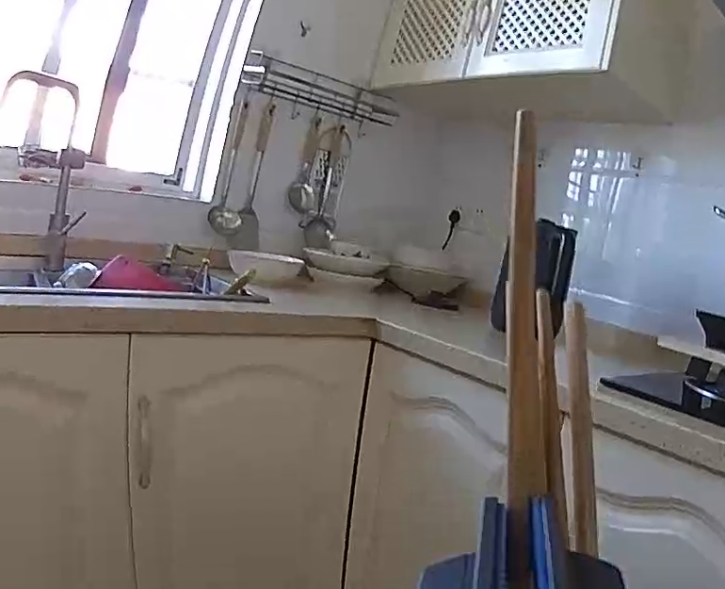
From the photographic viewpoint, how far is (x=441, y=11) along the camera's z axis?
132.5cm

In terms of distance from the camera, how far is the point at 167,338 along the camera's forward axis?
0.77m

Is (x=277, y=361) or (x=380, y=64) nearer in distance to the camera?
(x=277, y=361)

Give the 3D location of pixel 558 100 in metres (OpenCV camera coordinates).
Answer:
(0.419, -0.450, 1.206)

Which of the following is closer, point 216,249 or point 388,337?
point 388,337

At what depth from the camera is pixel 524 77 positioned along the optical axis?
1127 mm

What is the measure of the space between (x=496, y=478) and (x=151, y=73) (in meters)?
1.19

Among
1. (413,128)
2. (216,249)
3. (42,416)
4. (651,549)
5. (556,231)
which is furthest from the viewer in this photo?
(413,128)

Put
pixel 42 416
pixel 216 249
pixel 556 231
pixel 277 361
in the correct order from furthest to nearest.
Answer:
1. pixel 216 249
2. pixel 556 231
3. pixel 277 361
4. pixel 42 416

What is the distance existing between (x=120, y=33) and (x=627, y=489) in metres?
1.39

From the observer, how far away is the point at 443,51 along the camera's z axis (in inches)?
51.25

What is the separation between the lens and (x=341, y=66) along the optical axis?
1.46m

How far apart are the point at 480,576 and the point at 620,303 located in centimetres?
126.4

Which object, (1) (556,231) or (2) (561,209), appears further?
(2) (561,209)

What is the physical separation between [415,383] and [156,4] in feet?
3.64

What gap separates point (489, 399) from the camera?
2.552 ft

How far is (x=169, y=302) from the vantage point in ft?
2.68

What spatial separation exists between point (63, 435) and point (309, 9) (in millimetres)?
1147

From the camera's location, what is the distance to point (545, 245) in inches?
40.45

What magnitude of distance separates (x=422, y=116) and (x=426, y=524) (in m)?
1.16

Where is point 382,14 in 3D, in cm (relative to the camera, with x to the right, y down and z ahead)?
(1.6, -77.4, 148.0)

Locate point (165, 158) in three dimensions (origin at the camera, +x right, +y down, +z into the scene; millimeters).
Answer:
(-498, -336, 1351)

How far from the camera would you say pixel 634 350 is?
1137 mm
